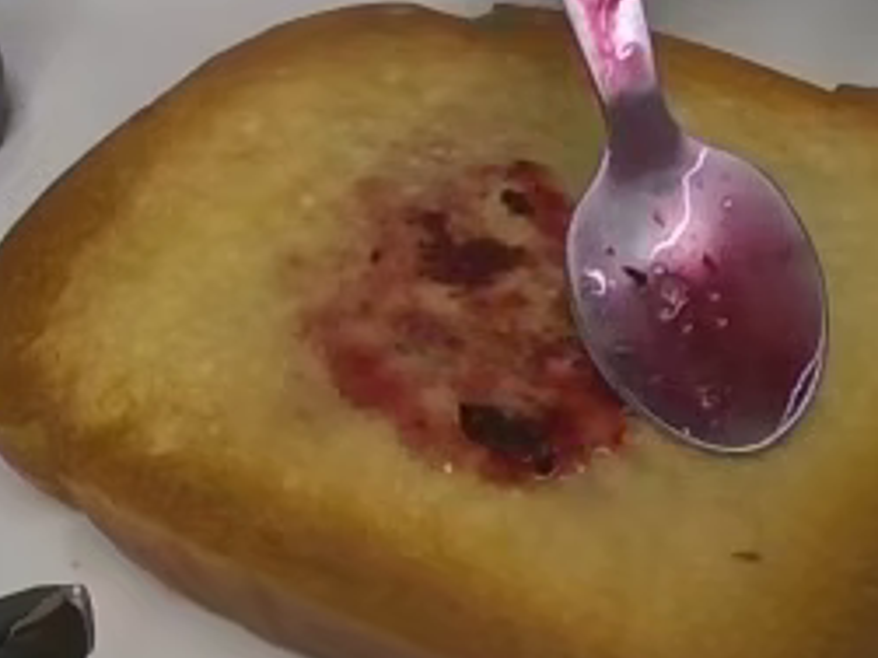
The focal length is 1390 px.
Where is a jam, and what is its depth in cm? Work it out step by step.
Position in the image: (439, 327)
Endpoints: (321, 360), (565, 298)
Apparent size = √((565 - 321)² + (360 - 298)²) = 252 px
Real size ≈ 3.1 cm
Depth = focal length · real size / apparent size = 1390 · 3.1 / 252 = 17.1 cm
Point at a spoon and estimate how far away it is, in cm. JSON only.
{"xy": [697, 274], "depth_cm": 15.8}
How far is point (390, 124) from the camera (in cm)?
19.7
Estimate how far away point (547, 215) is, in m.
0.179
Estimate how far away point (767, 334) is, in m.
0.156
